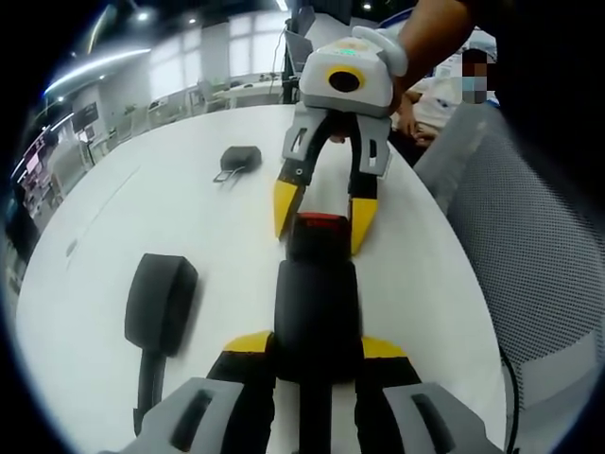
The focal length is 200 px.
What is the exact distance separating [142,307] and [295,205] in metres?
0.156

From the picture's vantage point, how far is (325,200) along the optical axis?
0.222 meters

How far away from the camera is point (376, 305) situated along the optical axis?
145 millimetres

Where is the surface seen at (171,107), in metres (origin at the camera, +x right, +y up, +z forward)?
(-2.776, 2.744, 2.580)

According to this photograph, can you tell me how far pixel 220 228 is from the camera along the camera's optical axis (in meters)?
0.187

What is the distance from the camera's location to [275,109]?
560 millimetres

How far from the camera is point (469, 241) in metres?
0.191

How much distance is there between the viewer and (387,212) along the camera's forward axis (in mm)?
217

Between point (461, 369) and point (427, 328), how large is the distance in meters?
0.052

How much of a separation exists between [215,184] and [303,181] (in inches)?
5.50

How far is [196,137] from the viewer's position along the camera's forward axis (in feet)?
1.253

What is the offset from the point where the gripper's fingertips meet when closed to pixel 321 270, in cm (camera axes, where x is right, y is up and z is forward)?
(0.3, 4.4, 0.1)

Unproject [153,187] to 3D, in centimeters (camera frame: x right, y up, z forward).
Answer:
(-24.8, 9.0, 23.8)

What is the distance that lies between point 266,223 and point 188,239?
0.082 metres

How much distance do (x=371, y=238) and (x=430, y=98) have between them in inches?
37.52

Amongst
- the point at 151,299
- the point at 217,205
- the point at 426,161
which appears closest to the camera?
the point at 151,299

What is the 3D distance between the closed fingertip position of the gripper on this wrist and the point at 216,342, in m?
0.070

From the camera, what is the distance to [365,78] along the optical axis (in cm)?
11.6

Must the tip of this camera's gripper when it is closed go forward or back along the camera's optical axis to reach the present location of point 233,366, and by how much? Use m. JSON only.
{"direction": "back", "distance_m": 0.044}

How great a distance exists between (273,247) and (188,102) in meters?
4.304

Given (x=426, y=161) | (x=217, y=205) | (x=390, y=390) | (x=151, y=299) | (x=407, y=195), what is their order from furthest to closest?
(x=426, y=161)
(x=407, y=195)
(x=217, y=205)
(x=151, y=299)
(x=390, y=390)

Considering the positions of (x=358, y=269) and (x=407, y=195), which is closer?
(x=358, y=269)

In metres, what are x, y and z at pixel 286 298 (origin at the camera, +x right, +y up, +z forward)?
(-0.013, -0.029, 0.106)

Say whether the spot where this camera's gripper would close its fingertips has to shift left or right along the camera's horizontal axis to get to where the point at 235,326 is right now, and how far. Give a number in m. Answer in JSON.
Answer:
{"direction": "left", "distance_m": 0.056}

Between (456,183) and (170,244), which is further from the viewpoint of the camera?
(456,183)

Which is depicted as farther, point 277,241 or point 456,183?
point 456,183

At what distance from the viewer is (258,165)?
10.67 inches
